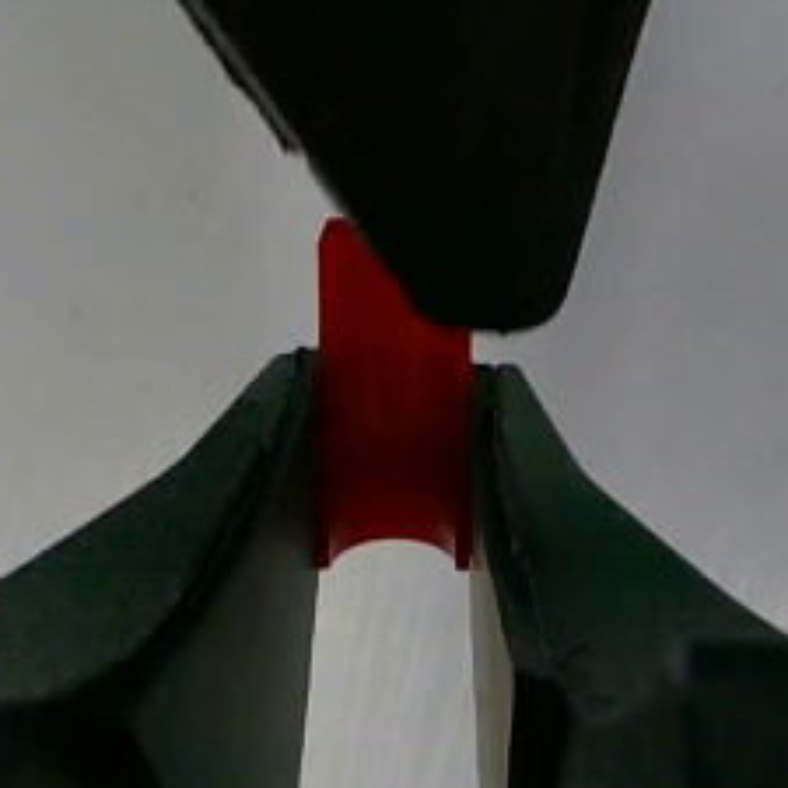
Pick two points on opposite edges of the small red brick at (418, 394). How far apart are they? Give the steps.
Physical span: about 1.5 cm
Endpoints: (320, 394), (474, 394)
Span in the image = 474 - 320 = 154 px
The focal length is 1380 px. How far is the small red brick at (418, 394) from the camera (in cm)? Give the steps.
Distance from the camera = focal length * physical span / span in the image = 1380 * 1.5 / 154 = 13.4 cm
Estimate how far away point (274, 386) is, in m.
0.133
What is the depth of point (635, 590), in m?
0.086
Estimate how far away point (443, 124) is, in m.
0.108
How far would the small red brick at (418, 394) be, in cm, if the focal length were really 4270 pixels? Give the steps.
Distance from the camera = focal length * physical span / span in the image = 4270 * 1.5 / 154 = 41.6 cm
